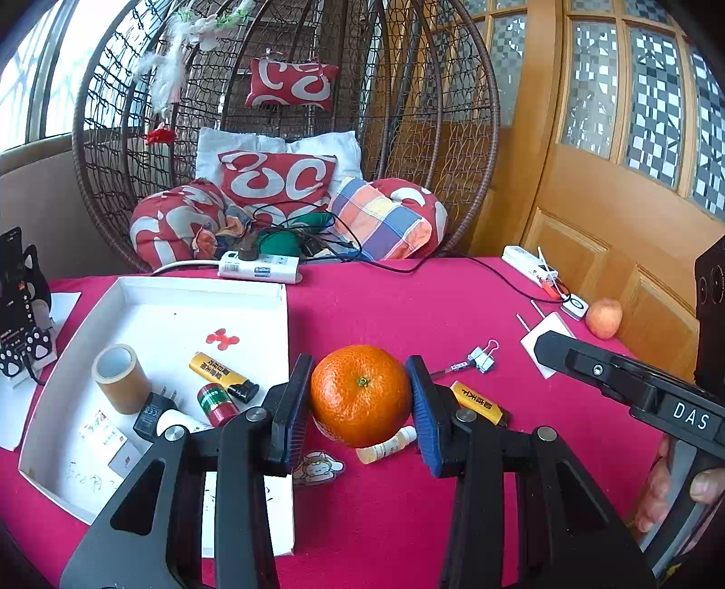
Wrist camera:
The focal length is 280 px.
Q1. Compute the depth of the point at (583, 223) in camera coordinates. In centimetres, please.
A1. Somewhere near 50cm.

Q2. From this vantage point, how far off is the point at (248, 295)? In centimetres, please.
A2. The point at (248, 295) sits about 35cm away.

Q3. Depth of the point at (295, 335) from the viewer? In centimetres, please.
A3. About 33cm.

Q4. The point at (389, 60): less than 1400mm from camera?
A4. yes

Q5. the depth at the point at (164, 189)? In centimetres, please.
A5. Its depth is about 60cm.

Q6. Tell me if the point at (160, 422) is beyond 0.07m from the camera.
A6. yes

